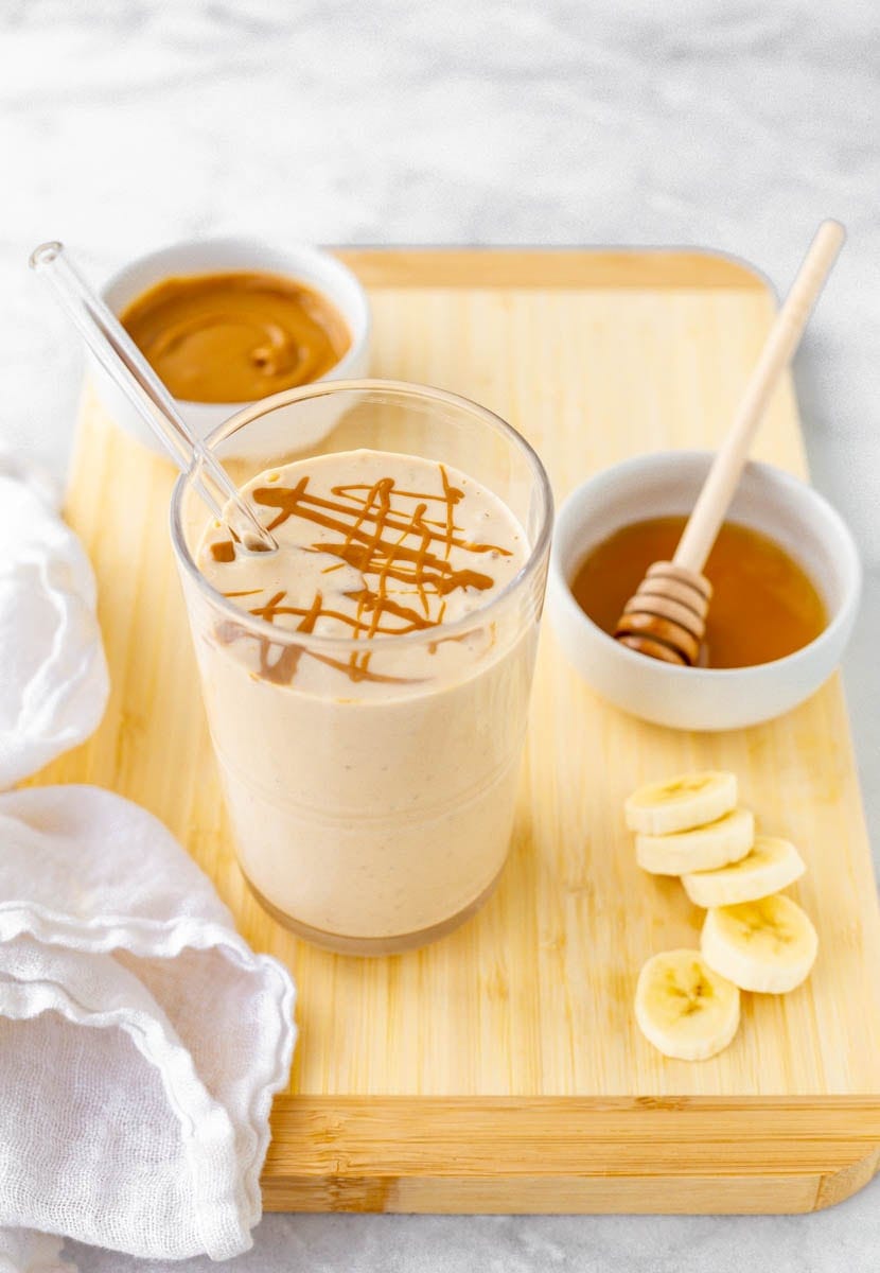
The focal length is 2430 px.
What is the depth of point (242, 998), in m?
0.64
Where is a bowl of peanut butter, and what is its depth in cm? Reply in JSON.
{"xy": [235, 327], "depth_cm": 78.9}
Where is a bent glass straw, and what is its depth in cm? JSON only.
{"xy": [147, 396], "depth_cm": 58.9}
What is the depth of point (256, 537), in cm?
58.6
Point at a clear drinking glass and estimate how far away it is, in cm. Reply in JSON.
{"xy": [370, 747], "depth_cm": 57.3}
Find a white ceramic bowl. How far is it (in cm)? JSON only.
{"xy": [690, 682], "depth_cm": 66.7}
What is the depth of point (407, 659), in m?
0.56
